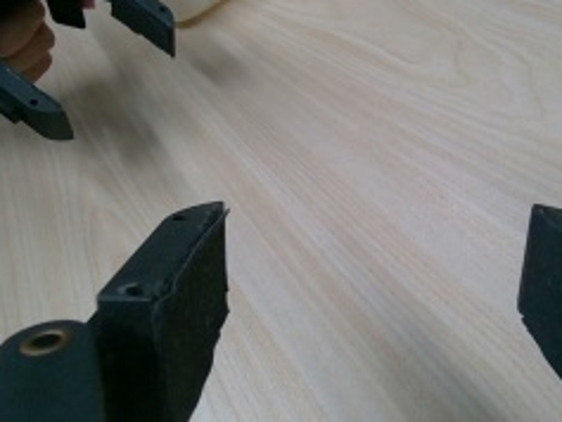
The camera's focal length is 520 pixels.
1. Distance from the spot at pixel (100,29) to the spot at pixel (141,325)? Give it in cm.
Around 41.5 cm.
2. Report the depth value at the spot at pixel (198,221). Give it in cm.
The spot at pixel (198,221) sits about 9.3 cm away.
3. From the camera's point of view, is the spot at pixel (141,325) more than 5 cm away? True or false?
True
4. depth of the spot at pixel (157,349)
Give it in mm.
Looks like 70 mm.
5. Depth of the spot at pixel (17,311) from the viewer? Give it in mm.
242 mm or so.
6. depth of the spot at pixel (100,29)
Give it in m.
That's 0.428 m.
